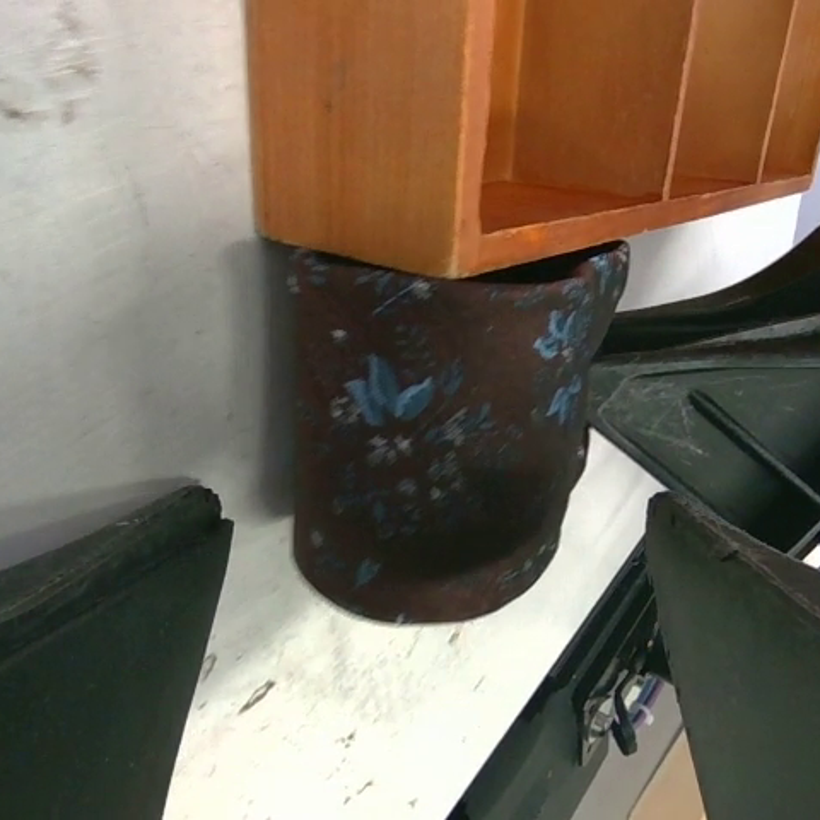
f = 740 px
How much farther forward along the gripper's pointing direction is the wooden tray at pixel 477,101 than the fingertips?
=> ~2.6 centimeters
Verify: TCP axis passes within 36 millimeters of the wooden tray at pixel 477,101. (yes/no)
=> no
